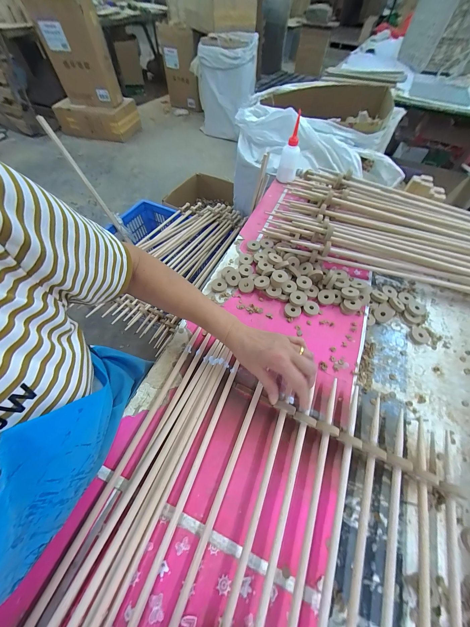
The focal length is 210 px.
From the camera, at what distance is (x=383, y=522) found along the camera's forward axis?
0.981 feet

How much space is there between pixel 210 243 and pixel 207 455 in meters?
0.81

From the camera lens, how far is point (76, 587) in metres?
0.25

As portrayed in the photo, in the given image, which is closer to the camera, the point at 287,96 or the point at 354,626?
the point at 354,626

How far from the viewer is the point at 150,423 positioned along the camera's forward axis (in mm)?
347

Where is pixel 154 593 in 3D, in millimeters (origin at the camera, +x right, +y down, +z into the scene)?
(-97, 337, 257)

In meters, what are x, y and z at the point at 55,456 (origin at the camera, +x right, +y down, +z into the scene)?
(-0.167, 0.133, 0.198)

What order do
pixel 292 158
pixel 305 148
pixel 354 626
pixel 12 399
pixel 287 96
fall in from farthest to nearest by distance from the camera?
pixel 287 96 > pixel 305 148 > pixel 292 158 > pixel 354 626 > pixel 12 399

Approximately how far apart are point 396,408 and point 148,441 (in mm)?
423

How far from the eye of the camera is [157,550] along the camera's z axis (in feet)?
0.90

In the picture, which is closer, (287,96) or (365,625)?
(365,625)

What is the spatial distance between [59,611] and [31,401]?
0.27m

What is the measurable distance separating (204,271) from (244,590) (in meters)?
0.79

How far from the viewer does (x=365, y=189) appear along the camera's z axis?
0.54 meters

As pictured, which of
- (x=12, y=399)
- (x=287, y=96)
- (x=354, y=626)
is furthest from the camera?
(x=287, y=96)

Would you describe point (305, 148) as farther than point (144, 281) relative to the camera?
Yes

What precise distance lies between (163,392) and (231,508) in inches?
7.69

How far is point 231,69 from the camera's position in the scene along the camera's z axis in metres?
1.89

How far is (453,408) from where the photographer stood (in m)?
0.38

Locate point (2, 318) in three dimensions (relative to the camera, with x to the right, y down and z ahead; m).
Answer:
(-0.177, 0.004, 0.163)

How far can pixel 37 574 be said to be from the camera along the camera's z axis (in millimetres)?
265

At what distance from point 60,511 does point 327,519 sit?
0.33m

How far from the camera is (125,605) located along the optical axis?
0.25 meters
